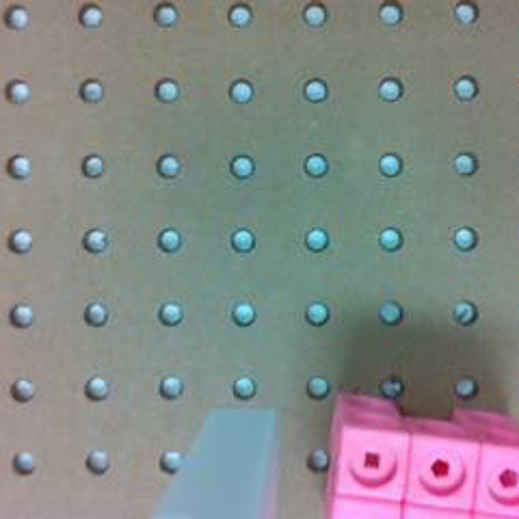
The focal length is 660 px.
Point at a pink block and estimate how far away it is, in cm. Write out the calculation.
Position in the image: (444, 448)
Opposite edges: (409, 463), (475, 470)
Apparent size = √((475 - 409)² + (470 - 463)²) = 66 px
True size ≈ 1.9 cm
Distance from the camera = focal length · true size / apparent size = 660 · 1.9 / 66 = 19.0 cm
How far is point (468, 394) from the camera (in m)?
0.229
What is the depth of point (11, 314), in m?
0.228
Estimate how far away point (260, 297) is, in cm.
22.7
